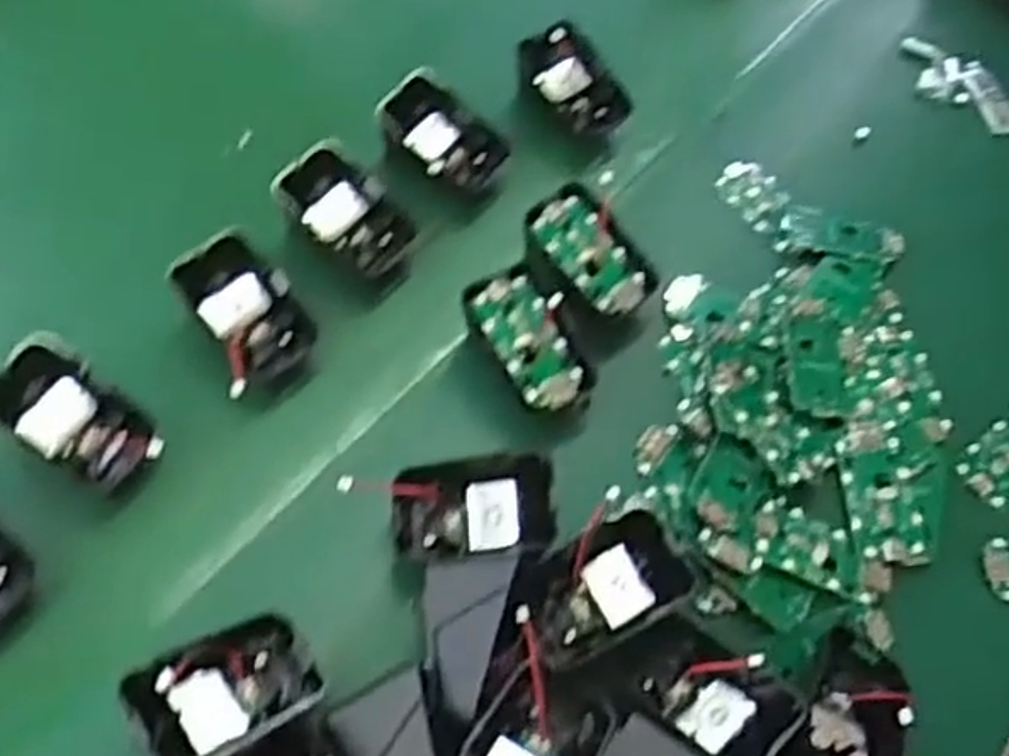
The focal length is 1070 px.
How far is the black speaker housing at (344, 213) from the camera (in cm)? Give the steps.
Opposite edges: (293, 160), (404, 270)
True span: about 7.9 cm
Apparent span = sqrt((404 - 293)^2 + (270 - 160)^2) = 156 px
Distance = focal length * true span / apparent span = 1070 * 7.9 / 156 = 54.2 cm
